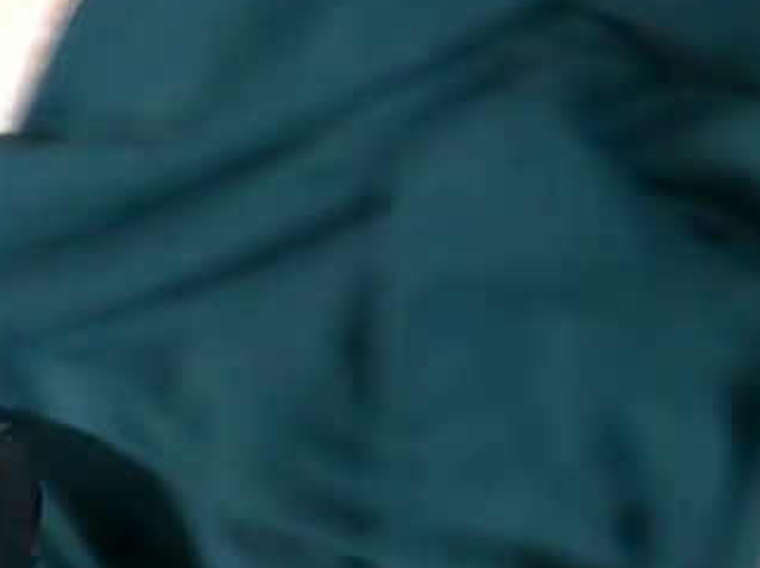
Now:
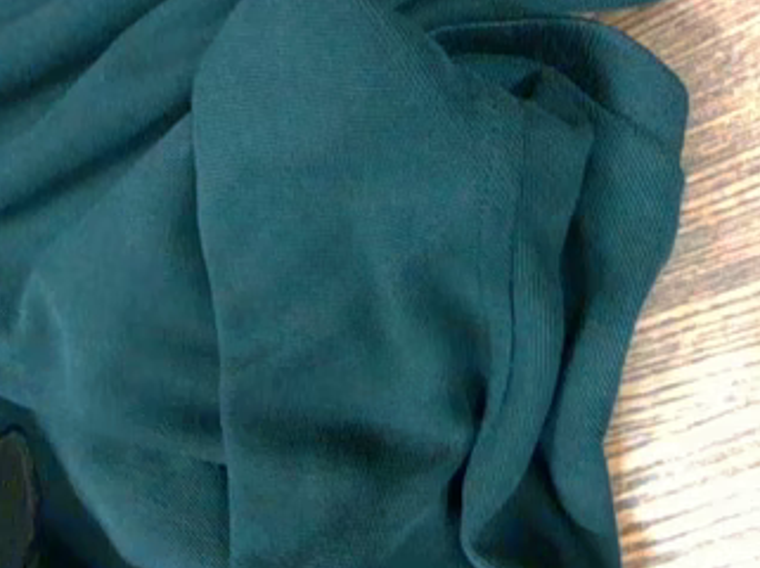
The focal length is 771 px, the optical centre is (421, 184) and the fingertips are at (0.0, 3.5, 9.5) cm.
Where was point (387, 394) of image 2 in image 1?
[555, 517]
